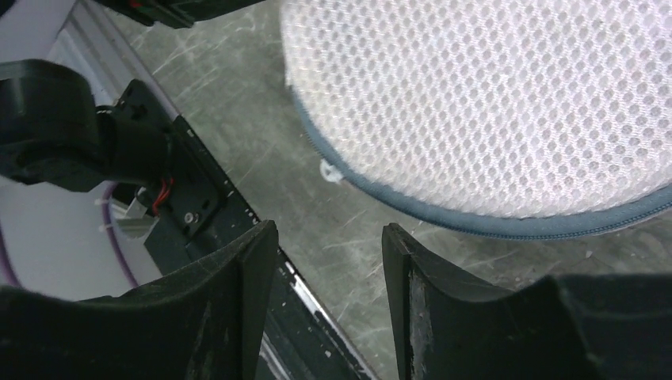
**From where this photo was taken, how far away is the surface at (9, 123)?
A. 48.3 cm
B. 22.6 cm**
B

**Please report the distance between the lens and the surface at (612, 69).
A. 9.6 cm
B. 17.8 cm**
A

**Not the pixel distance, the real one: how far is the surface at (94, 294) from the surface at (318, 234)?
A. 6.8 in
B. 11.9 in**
B

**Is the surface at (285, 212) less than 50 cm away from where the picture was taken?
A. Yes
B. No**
A

